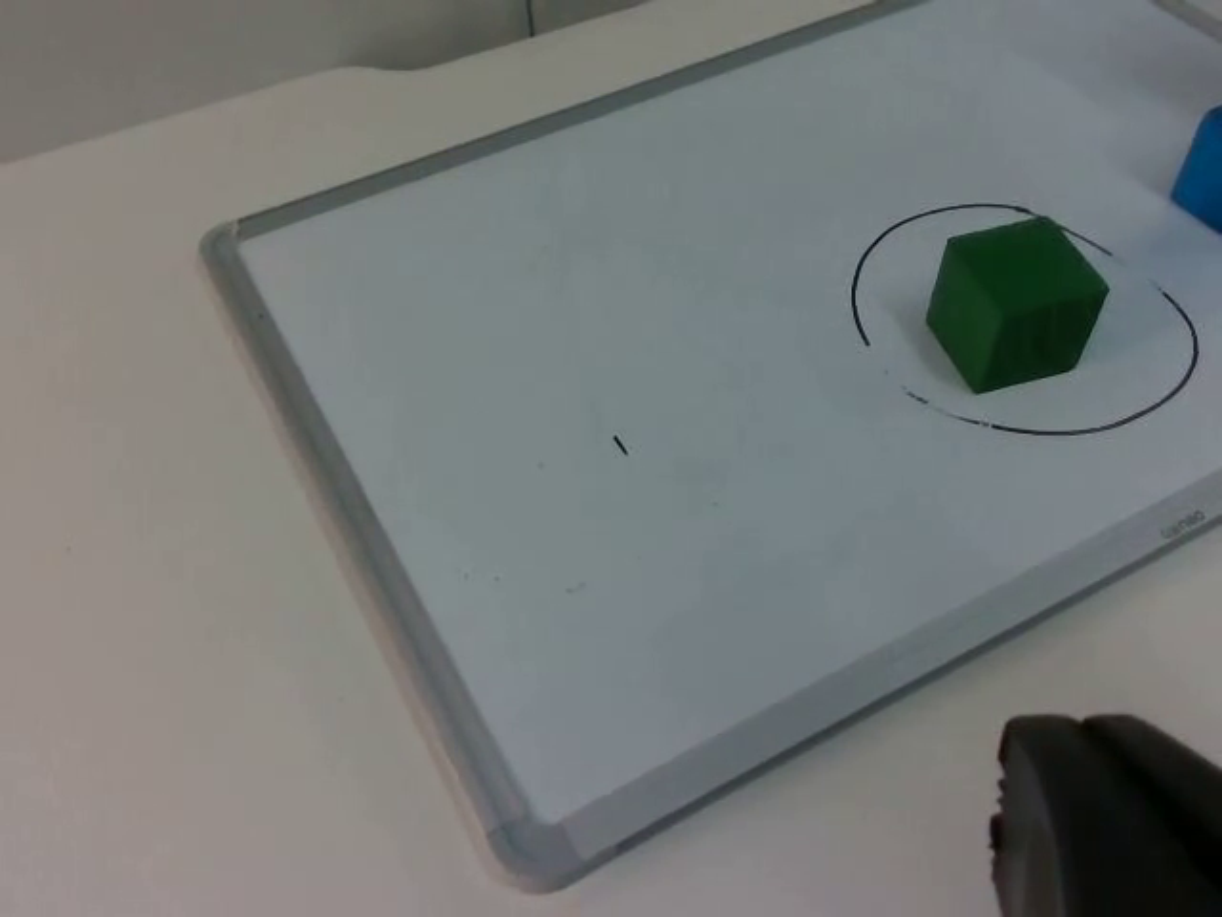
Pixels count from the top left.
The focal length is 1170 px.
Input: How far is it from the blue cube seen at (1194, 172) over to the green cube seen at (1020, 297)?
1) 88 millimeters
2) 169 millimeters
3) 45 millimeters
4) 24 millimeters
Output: 2
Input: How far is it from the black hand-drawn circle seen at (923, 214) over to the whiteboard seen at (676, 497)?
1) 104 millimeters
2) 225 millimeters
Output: 2
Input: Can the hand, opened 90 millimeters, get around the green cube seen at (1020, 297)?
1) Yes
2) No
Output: 1
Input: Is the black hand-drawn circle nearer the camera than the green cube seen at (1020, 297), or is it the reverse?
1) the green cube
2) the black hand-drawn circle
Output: 1
